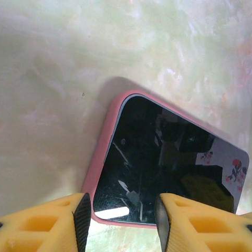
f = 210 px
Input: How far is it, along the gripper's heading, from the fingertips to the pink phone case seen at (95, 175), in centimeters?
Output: approximately 0.9 centimeters
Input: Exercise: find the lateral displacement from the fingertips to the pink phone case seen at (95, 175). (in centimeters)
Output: left by 1.4 centimeters
